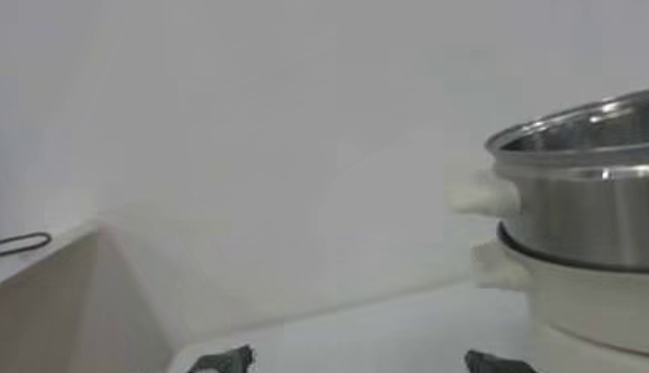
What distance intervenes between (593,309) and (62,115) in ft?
2.23

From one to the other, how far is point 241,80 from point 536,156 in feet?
1.52

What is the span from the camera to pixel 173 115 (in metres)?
0.73

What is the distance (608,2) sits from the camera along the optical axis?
2.240 ft

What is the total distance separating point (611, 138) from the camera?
1.670ft

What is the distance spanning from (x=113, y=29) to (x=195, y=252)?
310 millimetres

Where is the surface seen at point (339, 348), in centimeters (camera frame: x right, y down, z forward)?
(1.8, 19.5, 64.1)

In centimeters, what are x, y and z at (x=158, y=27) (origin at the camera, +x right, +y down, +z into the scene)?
(-21.2, -20.2, 71.7)

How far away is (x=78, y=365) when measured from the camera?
31.43 inches

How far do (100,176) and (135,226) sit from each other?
0.08 metres

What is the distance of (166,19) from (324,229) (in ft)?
1.11

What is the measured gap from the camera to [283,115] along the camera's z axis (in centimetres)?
72.6

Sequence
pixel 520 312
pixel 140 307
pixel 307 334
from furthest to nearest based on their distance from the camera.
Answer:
1. pixel 140 307
2. pixel 307 334
3. pixel 520 312

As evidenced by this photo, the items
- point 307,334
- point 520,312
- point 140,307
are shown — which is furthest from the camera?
point 140,307

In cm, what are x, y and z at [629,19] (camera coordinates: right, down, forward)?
(38.3, -20.9, 68.4)

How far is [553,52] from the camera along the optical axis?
2.282 feet

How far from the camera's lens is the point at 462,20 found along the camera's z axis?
69.7 cm

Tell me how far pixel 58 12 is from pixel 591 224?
2.243 feet

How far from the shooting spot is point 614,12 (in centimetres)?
68.4

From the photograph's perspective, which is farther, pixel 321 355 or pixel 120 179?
pixel 120 179

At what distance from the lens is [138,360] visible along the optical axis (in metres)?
0.79

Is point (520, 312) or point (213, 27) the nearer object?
point (520, 312)

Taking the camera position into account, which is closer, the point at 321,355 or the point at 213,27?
the point at 321,355
